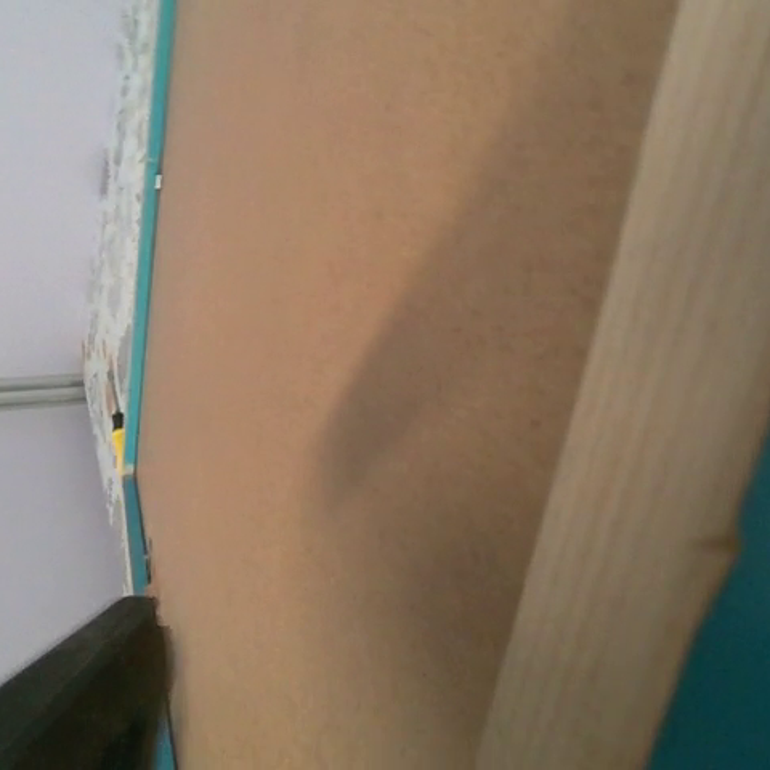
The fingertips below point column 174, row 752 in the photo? no
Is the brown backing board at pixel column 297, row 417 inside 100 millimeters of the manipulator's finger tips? yes
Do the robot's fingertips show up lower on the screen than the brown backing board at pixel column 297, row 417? yes
